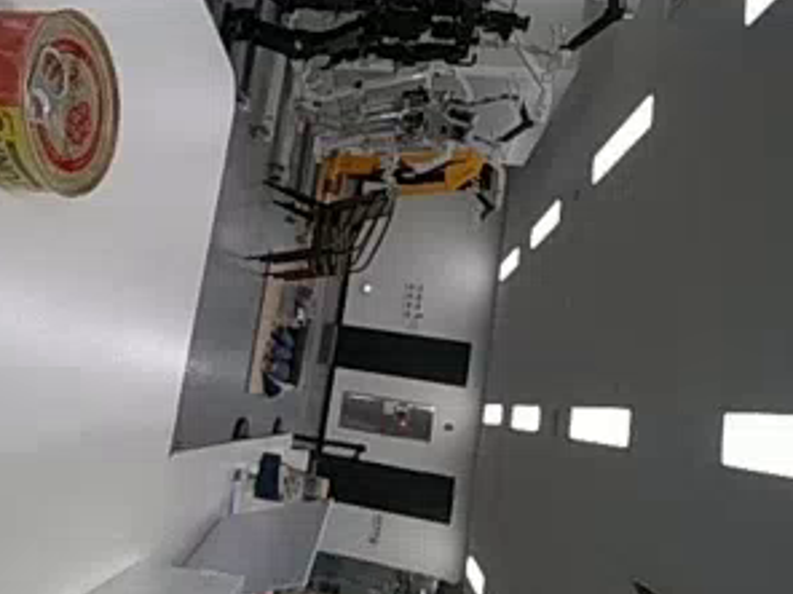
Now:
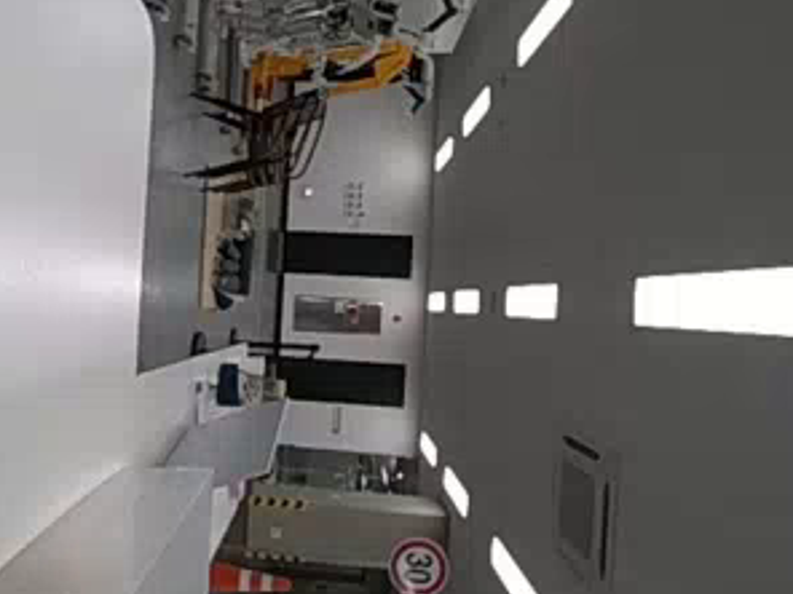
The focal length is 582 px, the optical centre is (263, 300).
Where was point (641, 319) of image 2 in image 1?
[730, 460]
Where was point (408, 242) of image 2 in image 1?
[466, 348]
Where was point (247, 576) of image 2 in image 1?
out of view
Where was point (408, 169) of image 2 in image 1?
[471, 275]
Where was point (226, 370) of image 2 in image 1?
[267, 460]
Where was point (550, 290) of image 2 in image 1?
[622, 415]
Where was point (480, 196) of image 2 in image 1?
[546, 309]
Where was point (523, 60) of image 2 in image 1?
[597, 178]
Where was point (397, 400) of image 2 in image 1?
[444, 515]
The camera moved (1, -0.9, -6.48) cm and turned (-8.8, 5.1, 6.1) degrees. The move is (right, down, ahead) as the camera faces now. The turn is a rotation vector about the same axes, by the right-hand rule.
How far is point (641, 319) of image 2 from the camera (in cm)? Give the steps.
Same point in image 1: (730, 460)
Lens distortion: small
With the camera's turn undone = (730, 460) rotated by (8.8, -5.1, -6.1) degrees = (650, 317)
Disparity in x = 650 - 641 = 9 px, too small to triangulate
Depth by eye: about 316.1 cm
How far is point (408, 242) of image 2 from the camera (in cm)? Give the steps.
Same point in image 1: (466, 348)
Lens distortion: small
With the camera's turn undone = (466, 348) rotated by (8.8, -5.1, -6.1) degrees = (409, 240)
Disparity in y = 240 - 242 = -2 px, too small to triangulate
Depth by eye: about 1030.5 cm
